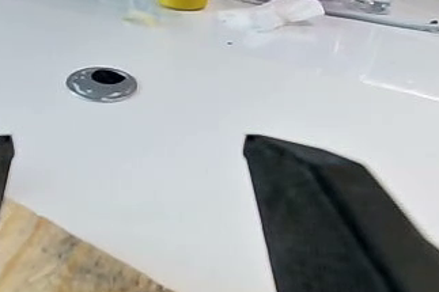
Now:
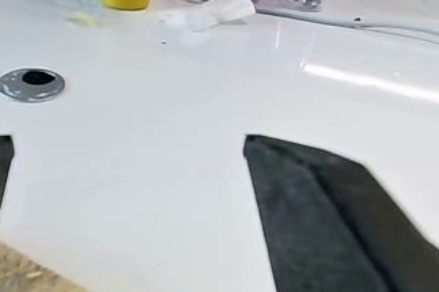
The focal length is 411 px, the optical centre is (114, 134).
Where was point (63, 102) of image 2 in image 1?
[137, 102]
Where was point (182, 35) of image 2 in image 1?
[249, 36]
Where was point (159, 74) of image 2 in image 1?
[234, 75]
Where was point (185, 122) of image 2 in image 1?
[274, 127]
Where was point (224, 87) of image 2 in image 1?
[308, 90]
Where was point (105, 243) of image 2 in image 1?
[214, 261]
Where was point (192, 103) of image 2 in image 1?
[277, 107]
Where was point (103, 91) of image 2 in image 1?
[178, 92]
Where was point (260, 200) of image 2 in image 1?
on the gripper
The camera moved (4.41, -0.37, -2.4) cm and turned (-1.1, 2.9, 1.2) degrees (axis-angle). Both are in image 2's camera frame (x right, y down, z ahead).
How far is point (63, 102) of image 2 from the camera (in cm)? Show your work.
In image 1: (137, 102)
Lens distortion: small
Corrected for the turn = (137, 102) rotated by (1.1, -2.9, -1.2) degrees = (115, 94)
Parallax in x = 115 - 63 = 52 px
Pixels from centre = 115 - 114 = 1 px
Depth = (focal length × move right - pixels from centre × move ahead) / parallax = (411 × 4.41 - 1 × (-2.4)) / 52 = (1812.51 - (-2.4)) / 52 = 1814.91 / 52 = 34.9 cm
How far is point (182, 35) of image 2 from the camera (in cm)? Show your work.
In image 1: (249, 36)
Lens distortion: small
Corrected for the turn = (249, 36) rotated by (1.1, -2.9, -1.2) degrees = (225, 27)
Parallax in x = 225 - 182 = 43 px
Pixels from centre = 225 - 114 = 111 px
Depth = (focal length × move right - pixels from centre × move ahead) / parallax = (411 × 4.41 - 111 × (-2.4)) / 43 = (1812.51 - (-266.4)) / 43 = 2078.91 / 43 = 48.3 cm
